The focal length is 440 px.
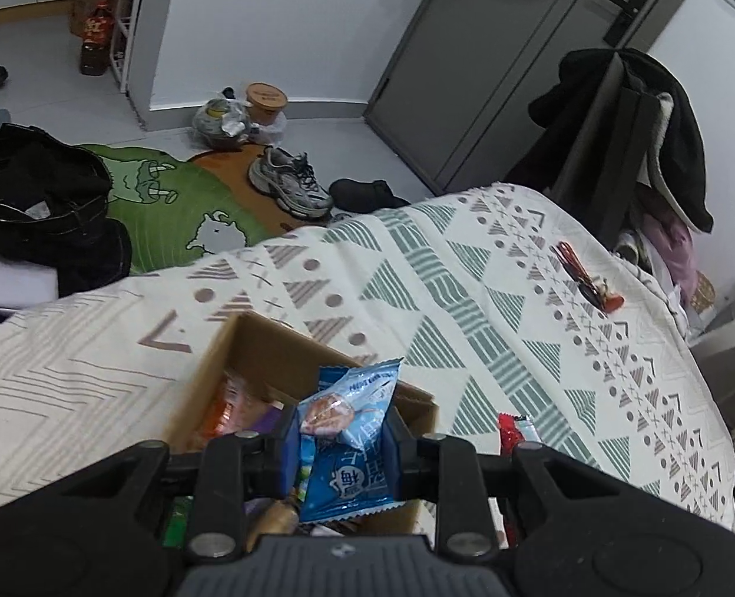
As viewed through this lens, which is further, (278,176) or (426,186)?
(426,186)

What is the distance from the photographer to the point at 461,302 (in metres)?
0.53

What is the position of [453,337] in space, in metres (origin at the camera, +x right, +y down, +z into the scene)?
(0.097, 0.043, 0.483)

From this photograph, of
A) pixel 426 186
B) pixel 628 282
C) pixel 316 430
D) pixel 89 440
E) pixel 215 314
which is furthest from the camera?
pixel 426 186

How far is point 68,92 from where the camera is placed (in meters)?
1.11

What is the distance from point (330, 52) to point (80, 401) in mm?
1442

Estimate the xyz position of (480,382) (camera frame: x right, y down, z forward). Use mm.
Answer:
(124, 91, 460)

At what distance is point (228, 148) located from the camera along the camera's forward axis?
121.6cm

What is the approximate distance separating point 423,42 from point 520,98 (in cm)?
46.5

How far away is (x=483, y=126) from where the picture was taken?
1.39 meters

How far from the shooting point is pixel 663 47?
2.843 feet

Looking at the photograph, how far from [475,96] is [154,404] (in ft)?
4.70

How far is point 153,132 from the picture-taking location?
116.7cm

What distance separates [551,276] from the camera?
2.123 ft

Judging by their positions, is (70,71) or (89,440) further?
(70,71)

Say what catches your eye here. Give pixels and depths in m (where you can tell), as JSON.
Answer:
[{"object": "patterned bedspread", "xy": [463, 285], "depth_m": 0.546}, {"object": "open cardboard box", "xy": [251, 355], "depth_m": 0.301}, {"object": "blue snack packet", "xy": [346, 438], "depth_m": 0.134}, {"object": "green cartoon rug", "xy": [181, 202], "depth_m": 1.032}, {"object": "red wrapper", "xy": [513, 428]}, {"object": "grey door", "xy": [511, 49], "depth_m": 1.216}]

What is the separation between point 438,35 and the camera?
139.1 centimetres

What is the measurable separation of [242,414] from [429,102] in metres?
1.50
